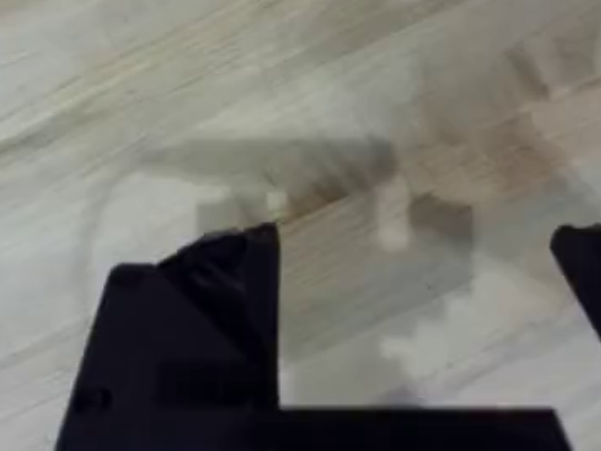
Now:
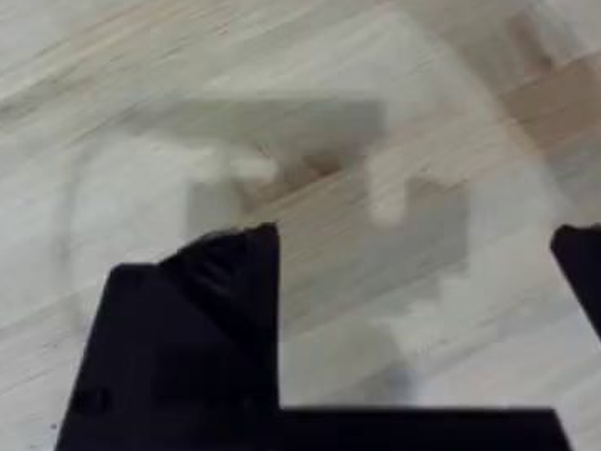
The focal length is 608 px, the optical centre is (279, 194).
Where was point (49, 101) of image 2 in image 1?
[67, 132]
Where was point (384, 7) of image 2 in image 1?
[386, 41]
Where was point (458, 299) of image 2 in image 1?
[463, 323]
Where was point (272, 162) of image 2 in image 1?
[279, 190]
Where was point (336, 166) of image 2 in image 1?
[341, 192]
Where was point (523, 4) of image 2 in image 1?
[520, 36]
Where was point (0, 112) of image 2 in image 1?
[21, 143]
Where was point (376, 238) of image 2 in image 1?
[382, 262]
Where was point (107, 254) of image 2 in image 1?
hidden
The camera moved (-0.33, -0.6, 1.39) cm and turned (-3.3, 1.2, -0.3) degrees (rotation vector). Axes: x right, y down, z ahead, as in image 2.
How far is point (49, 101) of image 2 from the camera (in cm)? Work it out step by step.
Match in image 1: (67, 132)
Lens distortion: small
With the camera's turn undone = (67, 132) rotated by (3.3, -1.2, 0.3) degrees = (51, 95)
Parallax in y = 95 - 101 = -6 px, too small to triangulate
Depth by eye ≈ 40.6 cm
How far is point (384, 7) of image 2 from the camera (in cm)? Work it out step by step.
Match in image 1: (386, 41)
Lens distortion: small
With the camera's turn undone = (386, 41) rotated by (3.3, -1.2, 0.3) degrees = (375, 4)
Parallax in x = 375 - 384 = -9 px, too small to triangulate
Depth by eye ≈ 41.5 cm
